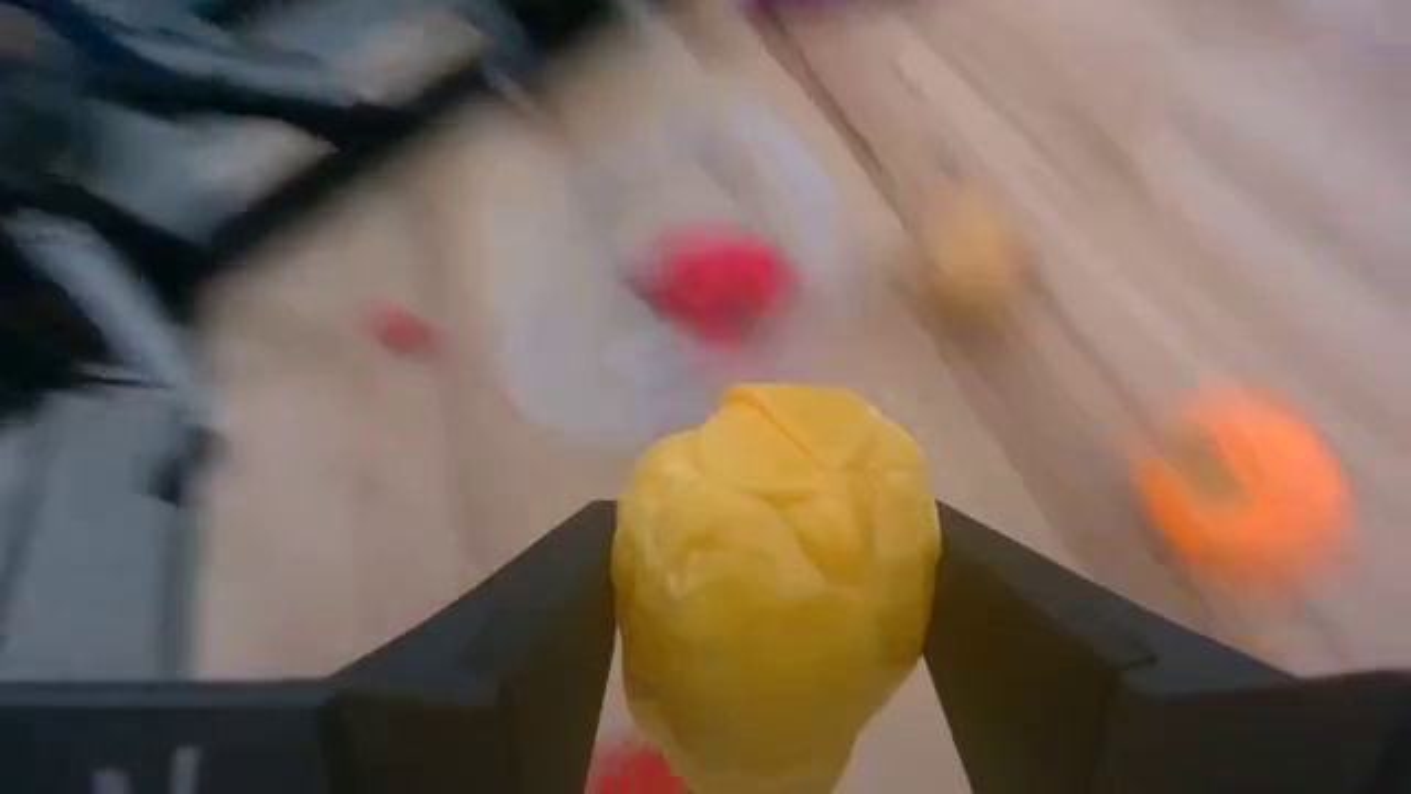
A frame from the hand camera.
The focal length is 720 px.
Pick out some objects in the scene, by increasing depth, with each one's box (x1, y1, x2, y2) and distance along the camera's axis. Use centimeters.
- yellow object: [613, 384, 941, 794], 8.3 cm
- orange round object: [1133, 390, 1349, 587], 21.4 cm
- yellow object: [917, 185, 1025, 320], 29.8 cm
- red object: [639, 229, 796, 342], 33.4 cm
- clear plastic bowl: [489, 95, 849, 448], 39.7 cm
- red object: [368, 304, 434, 355], 45.2 cm

